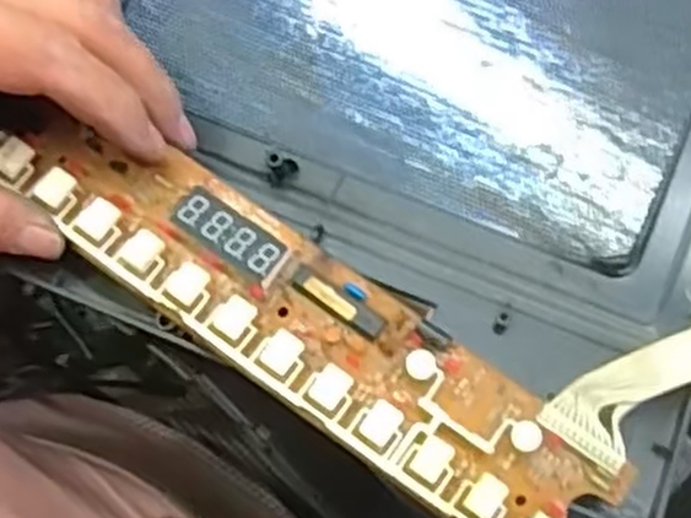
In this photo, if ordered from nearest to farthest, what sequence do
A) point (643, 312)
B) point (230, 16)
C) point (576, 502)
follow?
1. point (576, 502)
2. point (643, 312)
3. point (230, 16)

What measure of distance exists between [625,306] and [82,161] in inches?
8.03

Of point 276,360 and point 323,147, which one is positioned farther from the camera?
point 323,147

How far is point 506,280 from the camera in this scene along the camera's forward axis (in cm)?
33.5

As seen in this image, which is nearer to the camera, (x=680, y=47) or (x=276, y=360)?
(x=276, y=360)

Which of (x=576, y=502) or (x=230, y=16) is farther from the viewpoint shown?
(x=230, y=16)

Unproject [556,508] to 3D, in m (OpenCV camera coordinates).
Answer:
(0.067, 0.079, 0.282)

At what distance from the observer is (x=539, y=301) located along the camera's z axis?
332 mm

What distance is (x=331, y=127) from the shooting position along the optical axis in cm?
36.1

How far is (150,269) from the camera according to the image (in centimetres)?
31.5

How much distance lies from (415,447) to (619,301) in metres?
0.099

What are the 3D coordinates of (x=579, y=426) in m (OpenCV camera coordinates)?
(0.075, 0.054, 0.286)

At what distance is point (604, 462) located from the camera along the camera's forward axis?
0.283 meters

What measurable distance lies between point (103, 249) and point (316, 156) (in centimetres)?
8.8

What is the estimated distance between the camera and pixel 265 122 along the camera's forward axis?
1.193 ft

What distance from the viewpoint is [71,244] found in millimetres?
322

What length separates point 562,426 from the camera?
28.7cm

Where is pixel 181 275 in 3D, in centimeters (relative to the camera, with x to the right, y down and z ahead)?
(-5.5, 0.6, 30.9)

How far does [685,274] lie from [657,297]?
0.014m

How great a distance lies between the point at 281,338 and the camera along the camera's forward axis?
299mm

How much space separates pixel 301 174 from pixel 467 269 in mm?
74

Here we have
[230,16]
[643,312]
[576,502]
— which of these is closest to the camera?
[576,502]

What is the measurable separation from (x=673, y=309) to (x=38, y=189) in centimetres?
23.0
